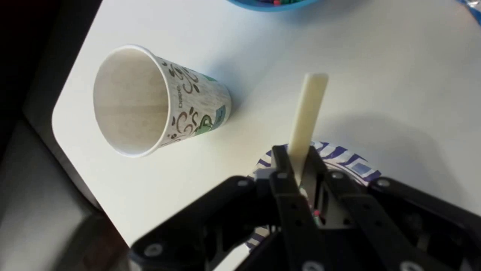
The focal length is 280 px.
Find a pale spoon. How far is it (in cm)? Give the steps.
Position in the image: (309, 108)
Opposite edges: (293, 125), (313, 130)
Span in the image = sqrt((313 - 293)^2 + (130 - 125)^2) = 21 px
True span ≈ 1.1 cm
Distance from the camera = focal length * true span / span in the image = 280 * 1.1 / 21 = 14.7 cm
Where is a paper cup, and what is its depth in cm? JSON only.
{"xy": [198, 101], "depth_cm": 24.0}
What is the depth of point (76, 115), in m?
0.43
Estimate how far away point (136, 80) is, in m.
0.26
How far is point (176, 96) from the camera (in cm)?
21.0
